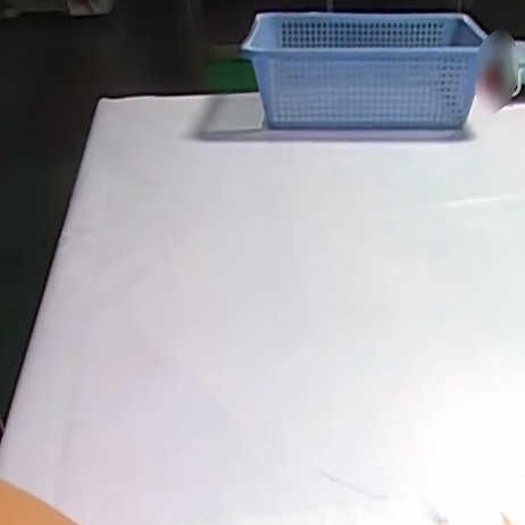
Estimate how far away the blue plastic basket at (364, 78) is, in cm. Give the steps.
Edges: (243, 54), (477, 57)
Actual size ≈ 30.1 cm
Size in the image = sqrt((477 - 243)^2 + (57 - 54)^2) = 234 px
Focal length ≈ 640 px
Distance = focal length * actual size / size in the image = 640 * 30.1 / 234 = 82.3 cm
